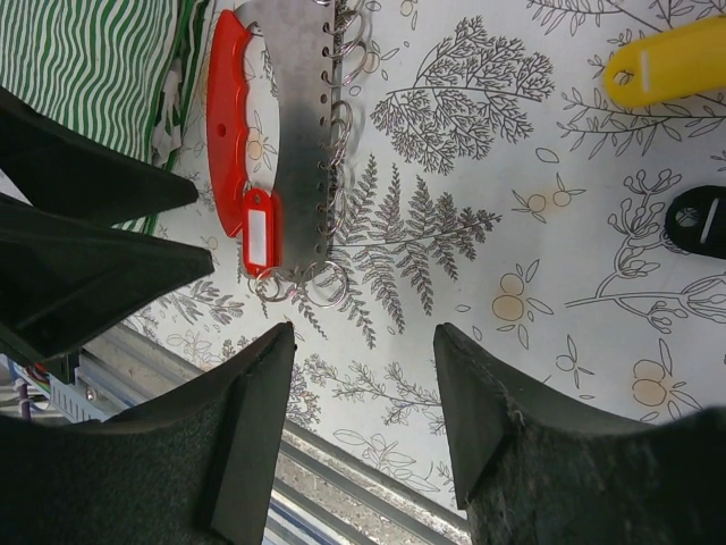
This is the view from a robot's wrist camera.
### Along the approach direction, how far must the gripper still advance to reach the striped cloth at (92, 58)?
21.7 centimeters

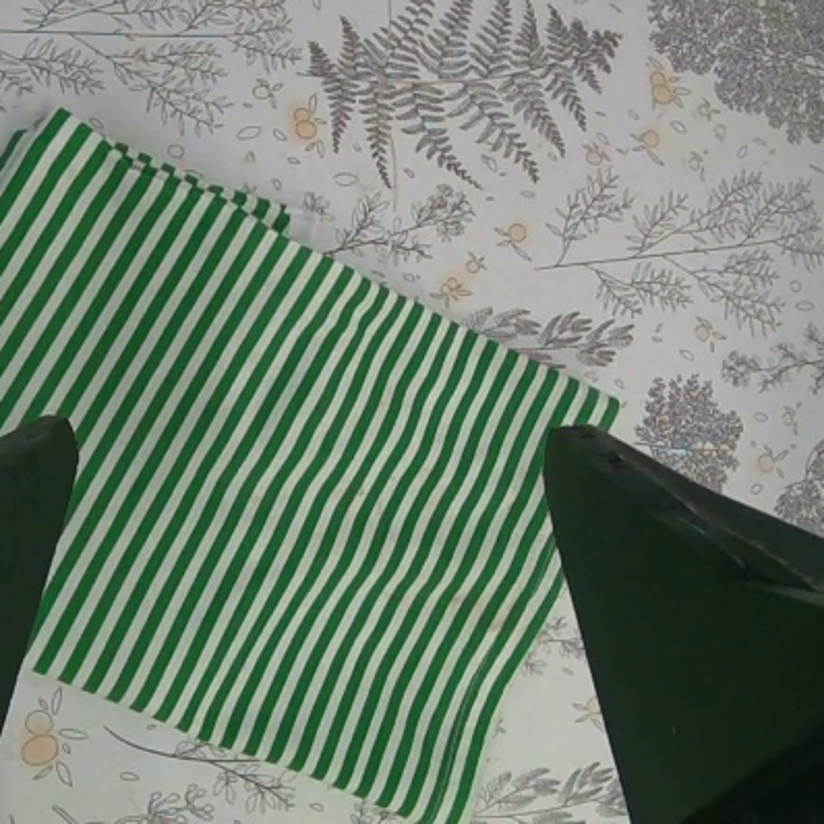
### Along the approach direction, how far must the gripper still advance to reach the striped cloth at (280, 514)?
7.0 centimeters

